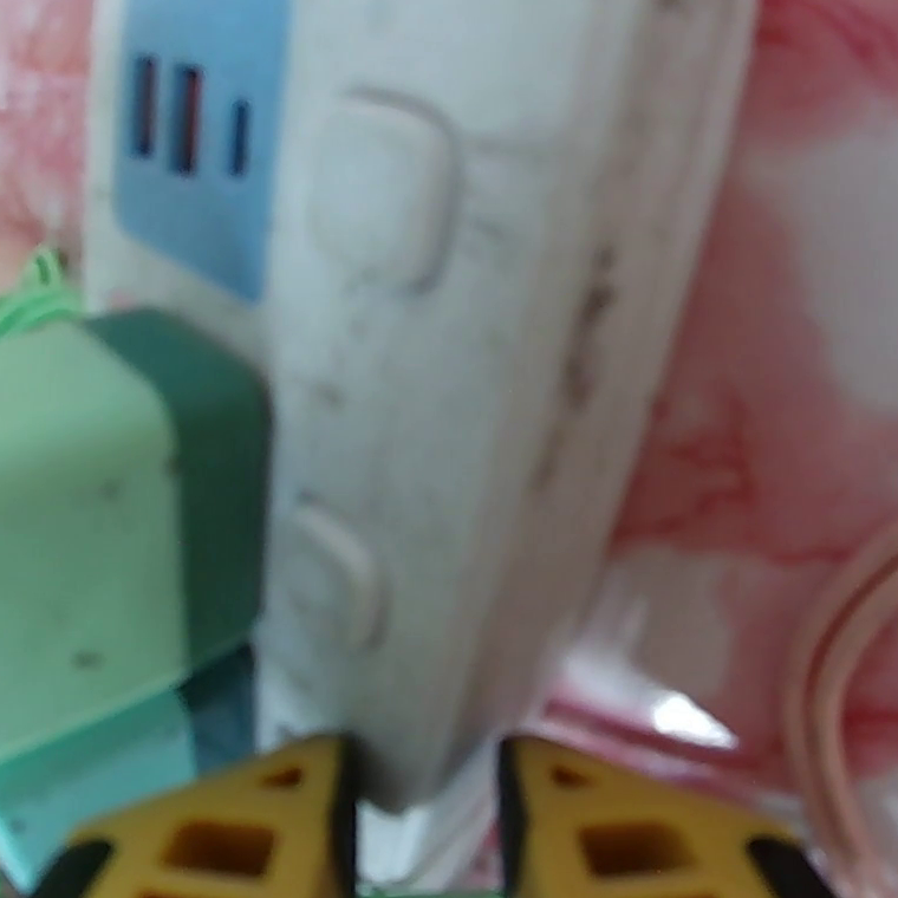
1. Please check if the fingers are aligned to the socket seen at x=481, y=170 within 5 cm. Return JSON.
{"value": false}
